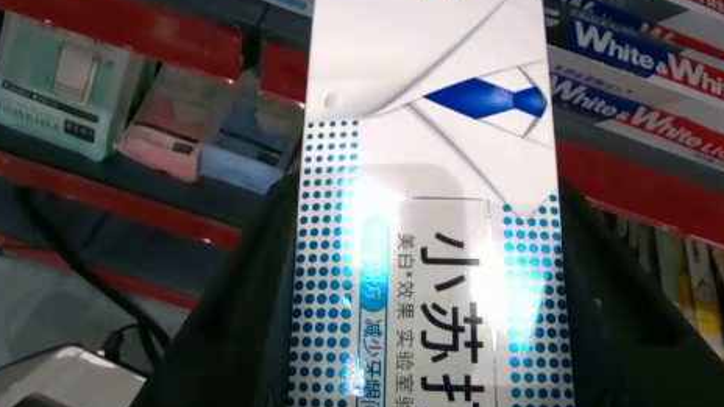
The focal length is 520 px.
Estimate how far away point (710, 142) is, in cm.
34.1
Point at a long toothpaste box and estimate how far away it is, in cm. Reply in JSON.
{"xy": [685, 103], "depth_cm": 32.0}
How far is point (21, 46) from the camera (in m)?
0.699
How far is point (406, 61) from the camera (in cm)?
11.4
